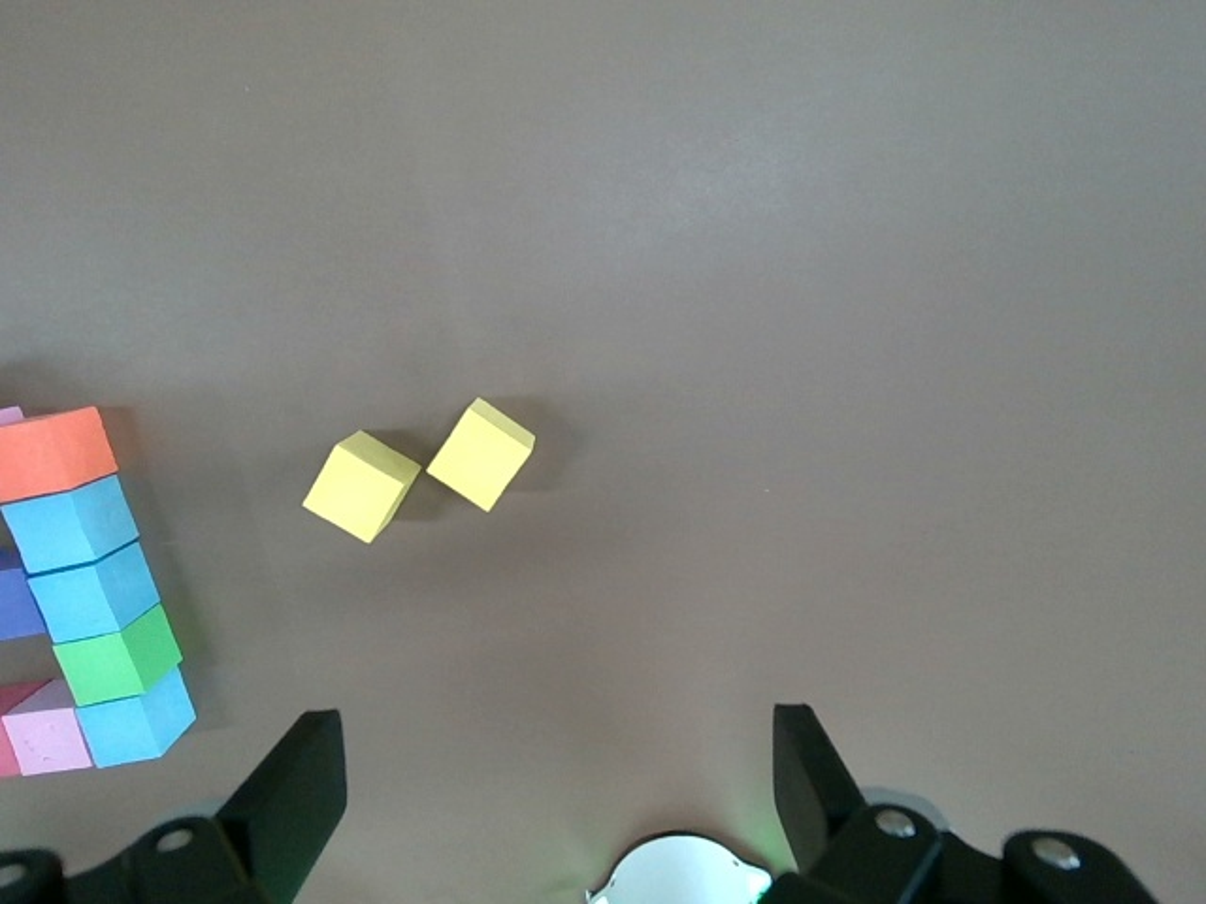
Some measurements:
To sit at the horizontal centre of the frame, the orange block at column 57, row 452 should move right.
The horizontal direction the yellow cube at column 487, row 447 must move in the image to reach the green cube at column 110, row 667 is left.
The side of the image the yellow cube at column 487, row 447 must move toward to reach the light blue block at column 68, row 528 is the left.
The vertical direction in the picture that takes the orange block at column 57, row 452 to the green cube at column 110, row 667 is down.
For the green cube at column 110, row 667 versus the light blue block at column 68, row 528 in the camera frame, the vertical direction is down.
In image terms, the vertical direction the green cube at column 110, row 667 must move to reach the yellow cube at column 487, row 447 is up.
